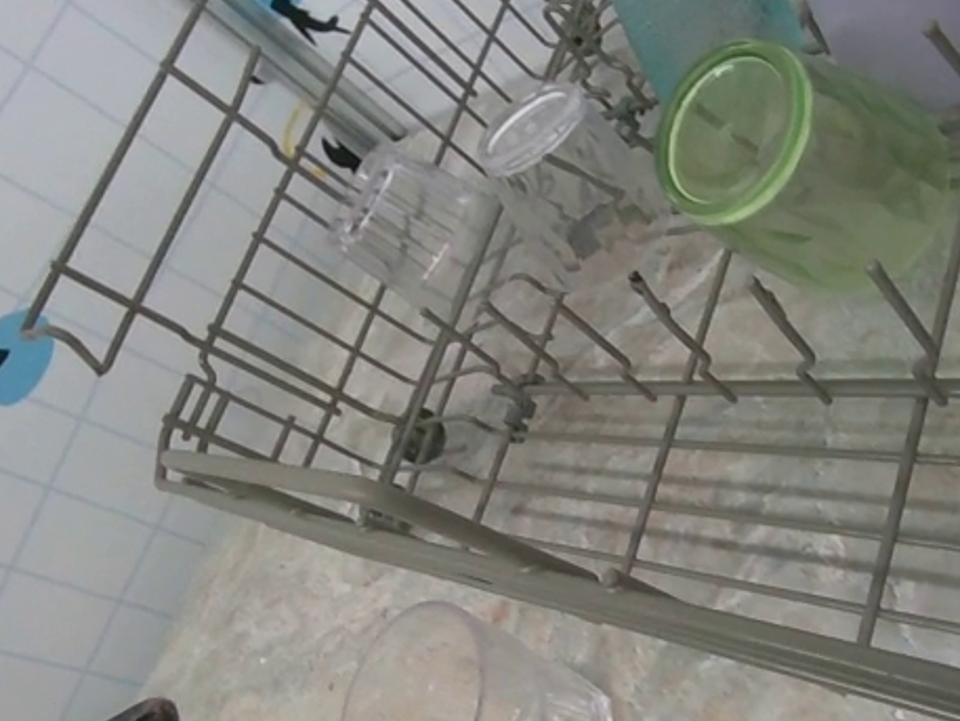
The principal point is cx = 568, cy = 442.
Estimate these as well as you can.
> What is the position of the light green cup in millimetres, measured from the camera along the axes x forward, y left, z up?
266, -77, 91
